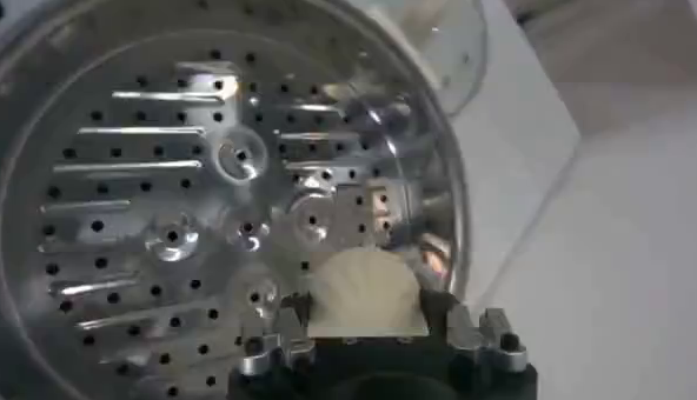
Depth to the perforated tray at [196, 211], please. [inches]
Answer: 10.5 inches.
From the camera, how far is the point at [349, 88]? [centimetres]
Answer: Approximately 31.9 centimetres.
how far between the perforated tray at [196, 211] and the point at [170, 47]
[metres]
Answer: Approximately 0.113 metres.
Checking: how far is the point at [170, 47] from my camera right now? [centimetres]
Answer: That's 26.3 centimetres.
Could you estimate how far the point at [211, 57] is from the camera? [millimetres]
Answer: It's roughly 277 millimetres from the lens.
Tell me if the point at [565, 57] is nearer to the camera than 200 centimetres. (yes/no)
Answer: Yes
